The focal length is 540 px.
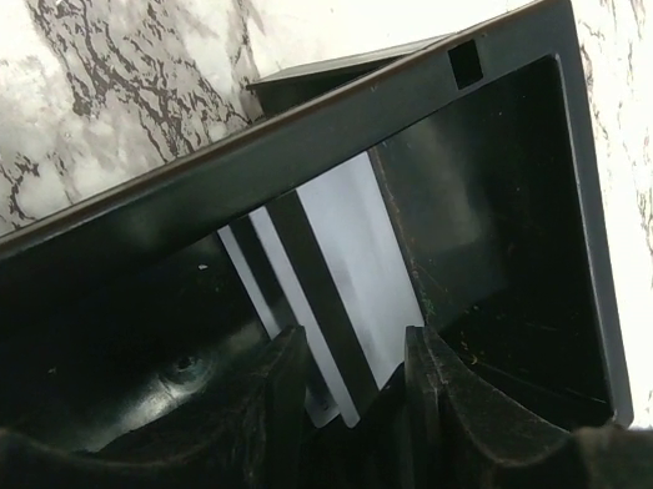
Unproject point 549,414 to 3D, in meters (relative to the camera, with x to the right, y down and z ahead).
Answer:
(0.065, 0.050, 0.150)

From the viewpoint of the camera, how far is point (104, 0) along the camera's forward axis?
0.14 m

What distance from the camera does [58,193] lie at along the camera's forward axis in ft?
0.45

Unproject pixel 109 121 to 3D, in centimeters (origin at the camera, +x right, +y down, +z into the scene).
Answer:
(-5.3, -3.0, 14.0)

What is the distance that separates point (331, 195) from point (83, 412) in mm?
90

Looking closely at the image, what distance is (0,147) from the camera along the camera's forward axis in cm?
12.9

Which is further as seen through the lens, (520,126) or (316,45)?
(316,45)

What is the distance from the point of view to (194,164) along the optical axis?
0.07m

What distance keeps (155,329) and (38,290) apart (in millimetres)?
90

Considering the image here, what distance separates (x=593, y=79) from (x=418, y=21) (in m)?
0.11

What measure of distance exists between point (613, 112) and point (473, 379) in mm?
213

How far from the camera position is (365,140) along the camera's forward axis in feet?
0.28

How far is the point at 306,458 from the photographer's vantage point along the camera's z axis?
0.566ft

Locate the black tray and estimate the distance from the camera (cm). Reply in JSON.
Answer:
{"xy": [411, 96], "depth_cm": 8.8}

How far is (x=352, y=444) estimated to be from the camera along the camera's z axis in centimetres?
17.5

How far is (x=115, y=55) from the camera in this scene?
0.14 meters

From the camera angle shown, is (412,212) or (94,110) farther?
(412,212)

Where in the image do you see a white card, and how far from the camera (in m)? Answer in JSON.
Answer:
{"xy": [342, 266], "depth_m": 0.172}

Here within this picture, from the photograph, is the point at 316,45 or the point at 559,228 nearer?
the point at 559,228
